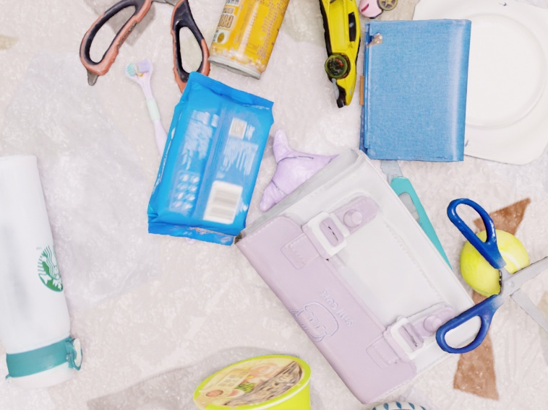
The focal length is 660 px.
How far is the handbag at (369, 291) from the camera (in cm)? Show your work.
Endpoints: (293, 190), (430, 364)
Real size ≈ 20.1 cm
Size in the image = √((430 − 293)² + (364 − 190)²) = 221 px
Distance = focal length × real size ÷ size in the image = 660 × 20.1 ÷ 221 = 60.0 cm
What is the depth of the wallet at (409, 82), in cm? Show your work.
Endpoints: (415, 20), (415, 160)
Real size ≈ 13.3 cm
Size in the image = 160 − 20 = 140 px
Distance = focal length × real size ÷ size in the image = 660 × 13.3 ÷ 140 = 62.7 cm
